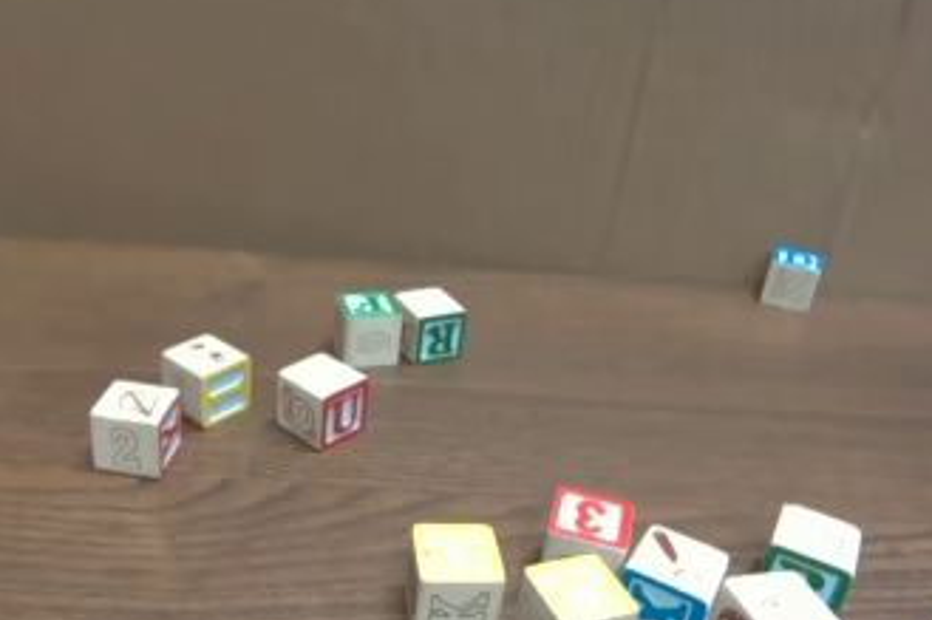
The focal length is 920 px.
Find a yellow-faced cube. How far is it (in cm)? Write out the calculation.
Pixel: (460, 576)
Endpoints: (415, 583), (502, 583)
Size in pixels = 502 − 415 = 87 px
True size ≈ 3.0 cm
Depth = focal length × true size / size in pixels = 920 × 3.0 / 87 = 31.7 cm
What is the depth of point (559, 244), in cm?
62.4
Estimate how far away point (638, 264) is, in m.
0.63
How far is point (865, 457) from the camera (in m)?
0.45
